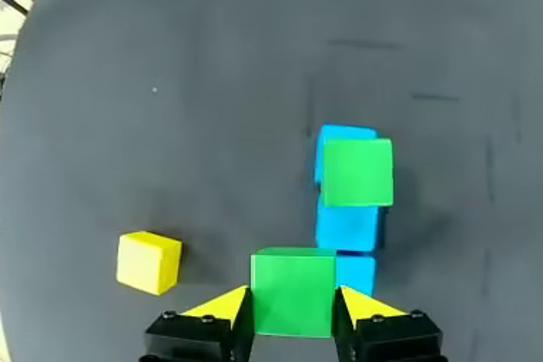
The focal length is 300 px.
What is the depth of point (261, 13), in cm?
19.2
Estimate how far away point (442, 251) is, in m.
0.181
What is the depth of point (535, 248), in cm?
18.0
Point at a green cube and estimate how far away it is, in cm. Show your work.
Position in the image: (357, 180)
Endpoints: (322, 172), (392, 172)
Span in the image = 392 − 322 = 70 px
Real span ≈ 3.1 cm
Depth = focal length × real span / span in the image = 300 × 3.1 / 70 = 13.3 cm
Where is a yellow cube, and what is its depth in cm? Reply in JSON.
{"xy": [147, 255], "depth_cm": 15.2}
